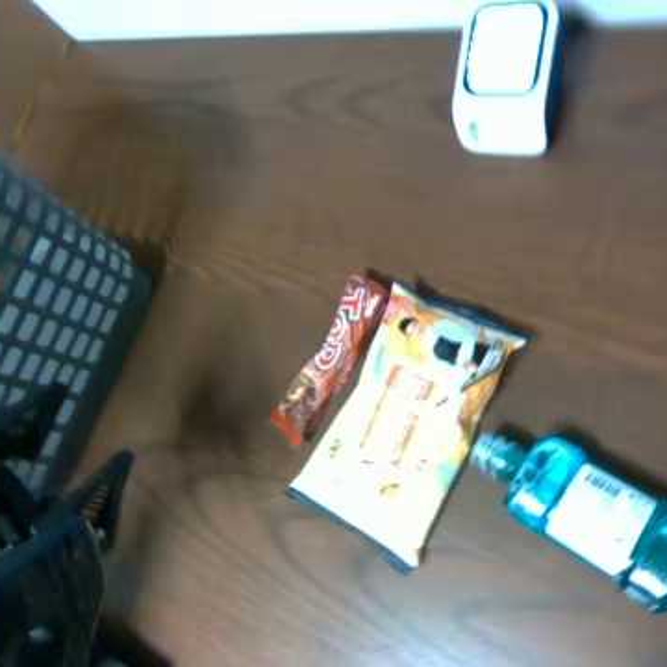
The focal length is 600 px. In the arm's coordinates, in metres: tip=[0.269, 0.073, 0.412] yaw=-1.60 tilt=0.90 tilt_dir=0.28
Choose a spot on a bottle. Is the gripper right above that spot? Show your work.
Bottle: at (634, 530)
Going straight down, the gripper lands at: (581, 587)
Offset right in the picture ~ 0.044 m
Offset up in the picture ~ 0.036 m
Picture right, in the arm's axes = (cos(yaw), sin(yaw)) = (cos(-1.60), sin(-1.60)) = (-0.029, -1.000)
Picture up, in the arm's axes = (-sin(yaw), cos(yaw)) = (1.000, -0.029)
Move = offset right * picture right + offset up * picture up = 0.044 * (-0.029, -1.000) + 0.036 * (1.000, -0.029) = (0.035, -0.045) m
Goal = tip + move = (0.269, 0.073) + (0.035, -0.045) = (0.304, 0.028) m
Length of the move = sqrt(0.035**2 + (-0.045)**2) = 0.057 m
Lined up (within 0.02 m)? 0.057 >= 0.02, so no
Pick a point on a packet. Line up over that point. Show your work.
Packet: at (378, 473)
Going straight down, the gripper lands at: (581, 587)
Offset right in the picture ~ -0.154 m
Offset up in the picture ~ 0.091 m
Picture right, in the arm's axes = (cos(yaw), sin(yaw)) = (cos(-1.60), sin(-1.60)) = (-0.029, -1.000)
Picture up, in the arm's axes = (-sin(yaw), cos(yaw)) = (1.000, -0.029)
Move = offset right * picture right + offset up * picture up = -0.154 * (-0.029, -1.000) + 0.091 * (1.000, -0.029) = (0.095, 0.151) m
Goal = tip + move = (0.269, 0.073) + (0.095, 0.151) = (0.364, 0.224) m
Length of the move = sqrt(0.095**2 + 0.151**2) = 0.178 m
Already lined up (within 0.02 m)? 0.178 >= 0.02, so no
